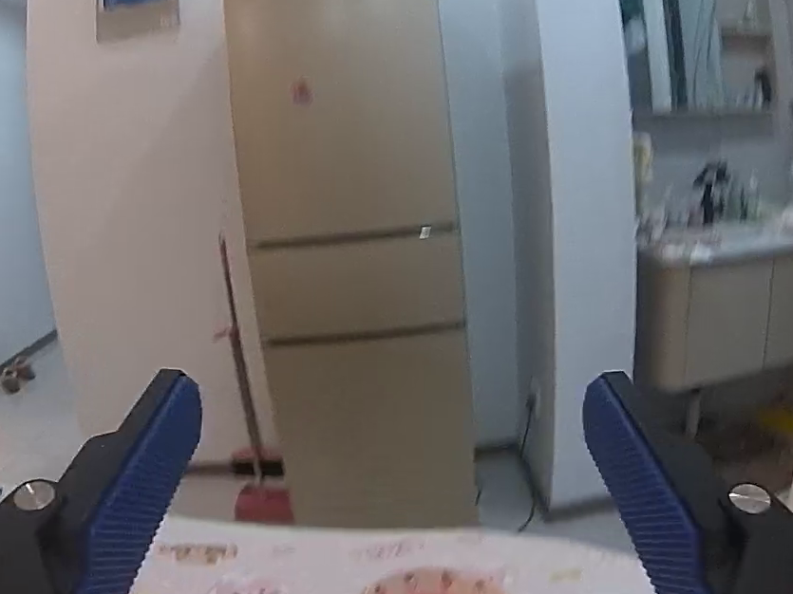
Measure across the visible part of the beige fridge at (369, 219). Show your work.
Actual size ≈ 51.3 cm
Opposite edges: (246, 232), (456, 211)
Size in the image = √((456 - 246)² + (232 - 211)²) = 211 px
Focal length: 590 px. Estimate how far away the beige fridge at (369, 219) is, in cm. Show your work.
Depth = focal length × actual size / size in the image = 590 × 51.3 / 211 = 143.4 cm
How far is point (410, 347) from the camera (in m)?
1.427
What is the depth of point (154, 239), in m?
1.879
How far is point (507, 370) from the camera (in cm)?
199.3
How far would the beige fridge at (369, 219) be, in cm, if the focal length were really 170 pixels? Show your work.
Depth = focal length × actual size / size in the image = 170 × 51.3 / 211 = 41.3 cm
